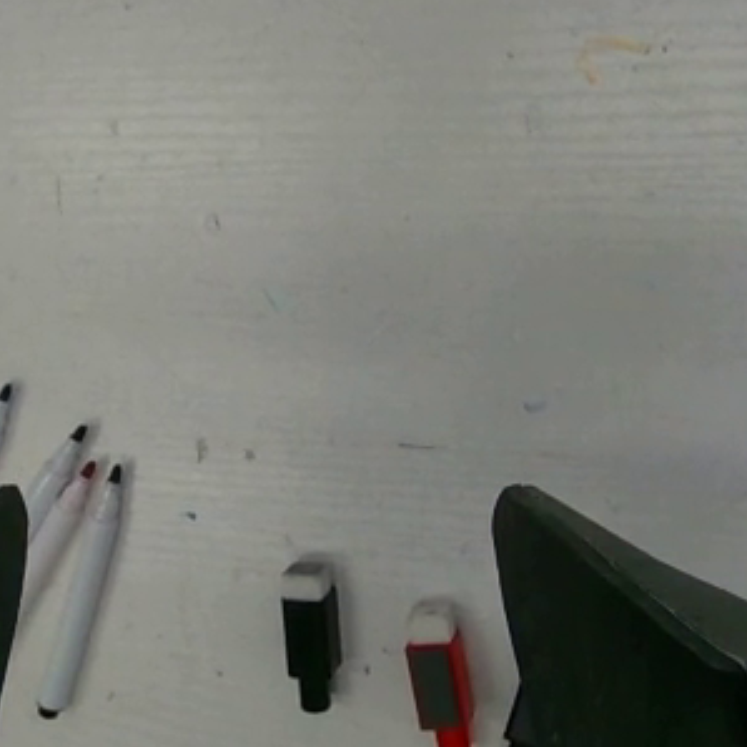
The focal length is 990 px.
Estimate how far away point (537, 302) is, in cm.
24.4
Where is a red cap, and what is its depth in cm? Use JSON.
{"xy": [439, 680], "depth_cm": 25.4}
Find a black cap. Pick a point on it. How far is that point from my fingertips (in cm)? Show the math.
Where the fingertips would meet: pixel (258, 465), depth ≈ 14.9 cm
Black cap: pixel (307, 635), depth ≈ 26.8 cm
Ahead = object depth - fingertip depth = 26.8 - 14.9 = 11.9 cm
Right of the fingertips ≈ 1.2 cm
Down from the fingertips ≈ 6.1 cm
Straight-line distance = sqrt(ahead^2 + right^2 + down^2) = sqrt(11.9^2 + 1.2^2 + 6.1^2) = 13.4 cm
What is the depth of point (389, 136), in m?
0.253
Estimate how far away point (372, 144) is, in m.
0.255
